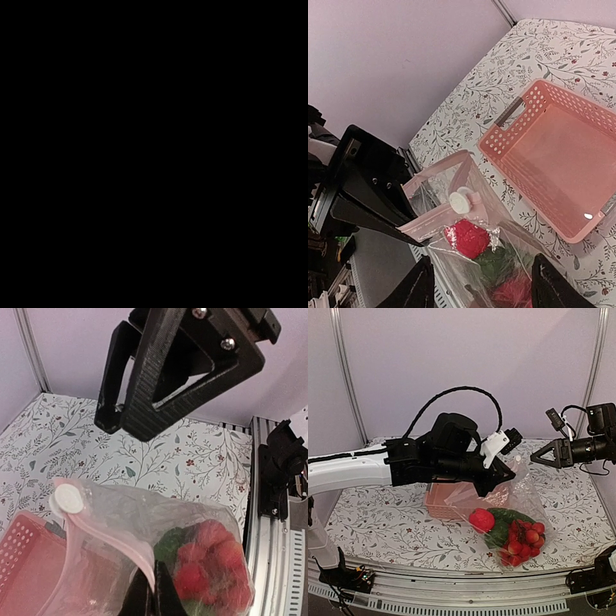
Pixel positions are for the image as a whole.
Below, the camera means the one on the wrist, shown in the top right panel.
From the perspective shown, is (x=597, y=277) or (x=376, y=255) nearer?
(x=597, y=277)

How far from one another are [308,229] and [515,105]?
3.82 m

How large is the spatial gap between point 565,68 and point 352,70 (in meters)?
0.68

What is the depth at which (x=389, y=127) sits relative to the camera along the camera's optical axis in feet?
2.75

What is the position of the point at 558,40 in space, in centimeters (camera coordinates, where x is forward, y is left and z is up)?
(57.4, -29.6, 35.6)

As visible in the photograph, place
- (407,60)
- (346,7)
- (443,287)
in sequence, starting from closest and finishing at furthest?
(443,287) < (346,7) < (407,60)

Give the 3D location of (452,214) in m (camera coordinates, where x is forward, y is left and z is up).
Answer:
(0.139, 0.006, -0.039)

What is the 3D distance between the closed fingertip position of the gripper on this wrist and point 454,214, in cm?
5.0

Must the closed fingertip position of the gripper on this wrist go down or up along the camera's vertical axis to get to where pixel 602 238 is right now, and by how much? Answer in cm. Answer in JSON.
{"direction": "down", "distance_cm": 9.0}

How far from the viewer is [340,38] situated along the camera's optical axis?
59.5cm

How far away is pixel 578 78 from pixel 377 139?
49.0cm

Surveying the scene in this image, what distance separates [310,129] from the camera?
14.2 cm

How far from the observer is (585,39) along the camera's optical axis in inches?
19.80

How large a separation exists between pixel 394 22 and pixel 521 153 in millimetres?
620

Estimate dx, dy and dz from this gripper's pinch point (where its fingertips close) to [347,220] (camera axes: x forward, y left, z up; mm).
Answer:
(55, 98, 1)

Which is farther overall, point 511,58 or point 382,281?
point 511,58

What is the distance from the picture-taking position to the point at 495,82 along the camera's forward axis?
67.4 cm

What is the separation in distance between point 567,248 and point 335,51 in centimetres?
85.2

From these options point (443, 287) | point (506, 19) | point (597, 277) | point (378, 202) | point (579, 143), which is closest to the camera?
point (378, 202)

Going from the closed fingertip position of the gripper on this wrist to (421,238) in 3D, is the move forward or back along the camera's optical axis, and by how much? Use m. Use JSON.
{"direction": "forward", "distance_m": 0.052}

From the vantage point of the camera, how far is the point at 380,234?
71.2cm

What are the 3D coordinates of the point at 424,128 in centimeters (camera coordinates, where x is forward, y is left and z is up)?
(82.6, 14.4, 9.6)

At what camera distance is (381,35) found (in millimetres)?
658

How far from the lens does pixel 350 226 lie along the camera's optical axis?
18.0cm

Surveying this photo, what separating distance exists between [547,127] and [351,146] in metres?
0.41

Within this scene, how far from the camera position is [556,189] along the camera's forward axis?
0.39 m

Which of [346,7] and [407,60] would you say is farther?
[407,60]
